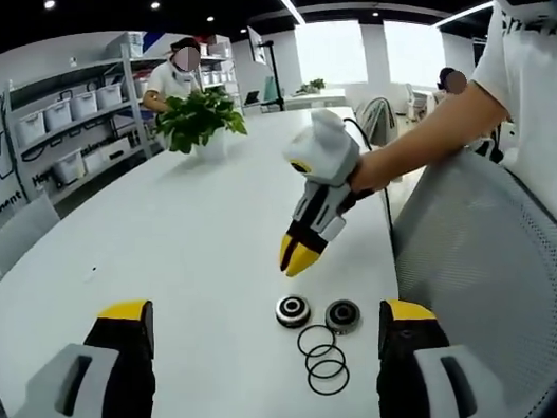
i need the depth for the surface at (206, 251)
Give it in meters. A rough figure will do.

around 0.40 meters

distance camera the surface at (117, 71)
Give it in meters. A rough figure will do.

around 1.85 meters

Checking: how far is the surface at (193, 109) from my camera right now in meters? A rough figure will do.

around 0.74 meters

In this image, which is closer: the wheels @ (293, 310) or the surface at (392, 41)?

the wheels @ (293, 310)

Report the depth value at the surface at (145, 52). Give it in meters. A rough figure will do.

around 2.37 meters

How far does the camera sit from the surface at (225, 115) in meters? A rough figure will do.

around 0.78 meters

